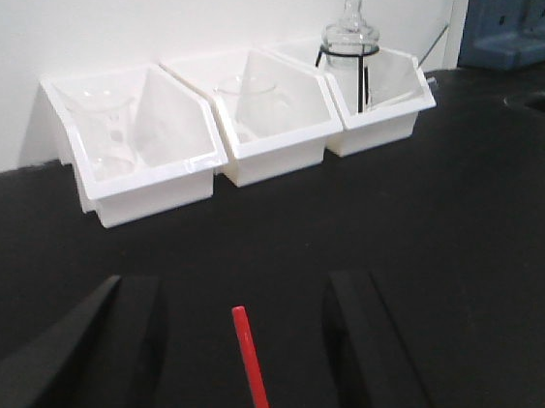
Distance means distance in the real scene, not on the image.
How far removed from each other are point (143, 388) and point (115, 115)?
59.4 centimetres

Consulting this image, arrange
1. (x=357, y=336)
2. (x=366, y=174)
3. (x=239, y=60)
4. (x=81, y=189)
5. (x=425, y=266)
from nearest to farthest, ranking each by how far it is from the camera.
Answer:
1. (x=357, y=336)
2. (x=425, y=266)
3. (x=81, y=189)
4. (x=366, y=174)
5. (x=239, y=60)

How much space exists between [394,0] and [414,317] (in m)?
0.635

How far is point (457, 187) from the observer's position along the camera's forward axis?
58.1 cm

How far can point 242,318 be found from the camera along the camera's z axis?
0.798ft

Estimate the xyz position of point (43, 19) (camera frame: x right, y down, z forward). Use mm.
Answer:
(-279, -224, 562)

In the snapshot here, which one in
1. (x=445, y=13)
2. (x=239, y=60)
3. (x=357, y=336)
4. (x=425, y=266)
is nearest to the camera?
(x=357, y=336)

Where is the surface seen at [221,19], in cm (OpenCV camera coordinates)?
(-7.5, -26.9, 68.4)

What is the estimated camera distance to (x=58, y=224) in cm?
51.3

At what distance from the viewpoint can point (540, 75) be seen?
3.060 feet

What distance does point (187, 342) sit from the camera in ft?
1.245

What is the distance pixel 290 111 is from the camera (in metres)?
0.637

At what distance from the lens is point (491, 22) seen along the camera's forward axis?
963mm

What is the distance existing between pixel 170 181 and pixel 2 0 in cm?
29.2

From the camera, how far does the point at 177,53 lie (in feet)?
2.205

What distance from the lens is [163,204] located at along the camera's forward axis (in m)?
0.526

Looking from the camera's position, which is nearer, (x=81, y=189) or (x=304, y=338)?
(x=304, y=338)

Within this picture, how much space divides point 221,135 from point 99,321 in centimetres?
46.2

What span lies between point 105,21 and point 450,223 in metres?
0.485

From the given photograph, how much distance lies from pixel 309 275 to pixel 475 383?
0.156 metres

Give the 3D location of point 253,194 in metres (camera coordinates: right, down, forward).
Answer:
(-0.023, -0.011, 0.563)

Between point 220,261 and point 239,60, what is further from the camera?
point 239,60

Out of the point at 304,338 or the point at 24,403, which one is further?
the point at 304,338
